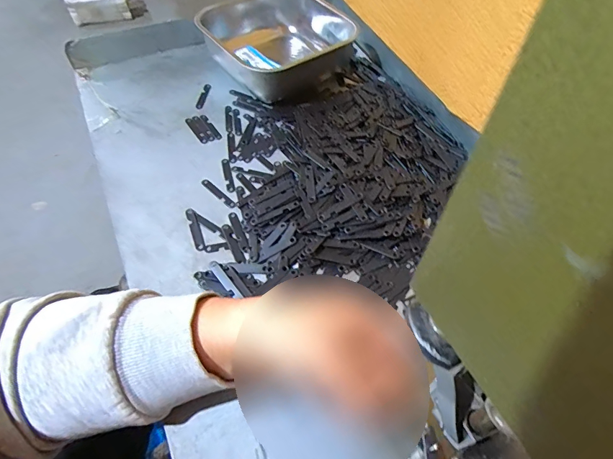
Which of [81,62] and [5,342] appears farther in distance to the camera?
[81,62]

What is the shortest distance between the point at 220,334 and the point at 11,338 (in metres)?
0.137

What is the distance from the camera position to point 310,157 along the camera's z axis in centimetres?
44.8

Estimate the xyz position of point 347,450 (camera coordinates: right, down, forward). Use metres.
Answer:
(0.030, 0.159, 0.291)

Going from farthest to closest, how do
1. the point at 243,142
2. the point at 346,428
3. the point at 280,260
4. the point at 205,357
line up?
the point at 243,142, the point at 280,260, the point at 346,428, the point at 205,357

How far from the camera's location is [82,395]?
262 millimetres

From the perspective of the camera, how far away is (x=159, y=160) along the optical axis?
18.45 inches

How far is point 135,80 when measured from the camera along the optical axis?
1.825 ft

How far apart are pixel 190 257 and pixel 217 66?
12.38 inches

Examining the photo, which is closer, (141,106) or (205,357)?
(205,357)

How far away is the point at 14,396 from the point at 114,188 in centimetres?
22.8

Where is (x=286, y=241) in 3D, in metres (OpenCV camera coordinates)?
(-0.019, 0.011, 0.388)

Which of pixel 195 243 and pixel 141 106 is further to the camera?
pixel 141 106

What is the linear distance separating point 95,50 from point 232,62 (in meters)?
0.188

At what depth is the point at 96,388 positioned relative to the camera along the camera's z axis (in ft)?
0.859

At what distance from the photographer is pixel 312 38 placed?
0.628 meters

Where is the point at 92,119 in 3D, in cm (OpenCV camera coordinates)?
(-26.0, -13.4, 50.1)

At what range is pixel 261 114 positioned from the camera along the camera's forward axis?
517 millimetres

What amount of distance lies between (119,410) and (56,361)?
5.1cm

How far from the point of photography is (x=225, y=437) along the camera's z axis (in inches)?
11.83

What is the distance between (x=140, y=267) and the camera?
388 mm

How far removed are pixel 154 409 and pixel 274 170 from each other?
265 mm

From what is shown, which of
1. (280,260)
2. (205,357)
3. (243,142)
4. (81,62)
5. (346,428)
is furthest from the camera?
(81,62)
